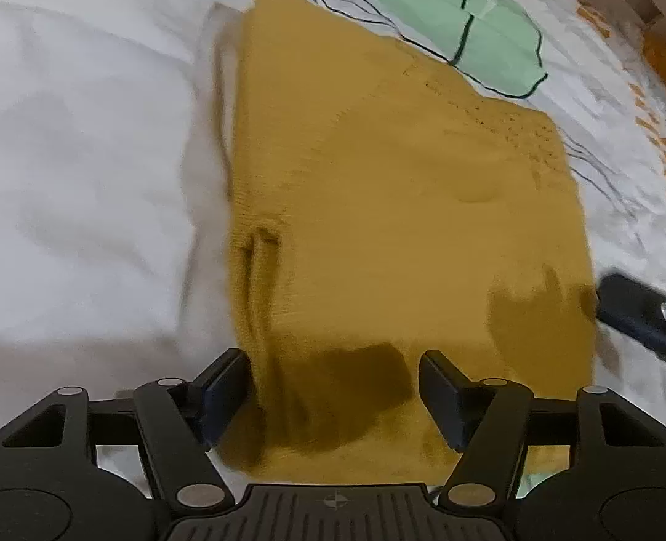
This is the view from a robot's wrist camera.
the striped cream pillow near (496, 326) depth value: no striped cream pillow in view
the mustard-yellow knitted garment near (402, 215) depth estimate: 0.177 meters
